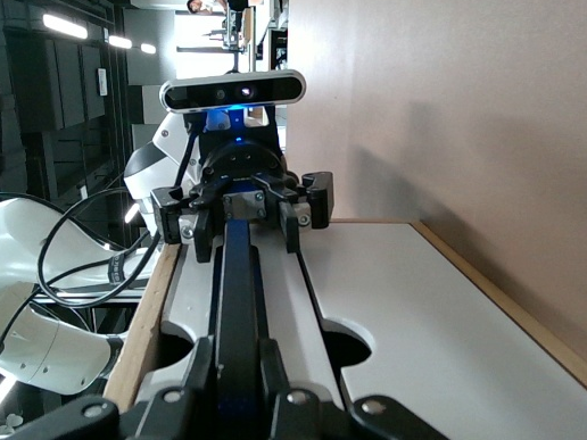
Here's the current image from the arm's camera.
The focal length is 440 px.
Q1. Point (365,215) or point (462,335): which one is farther away from the camera?
A1. point (365,215)

Q2. Depth check: which is nearer the camera, point (494,172) or point (394,215)?
A2. point (494,172)

Q3. Between point (371,245) and point (378,183), how much farther out is the latter? (Unit: mm)
A3. 189

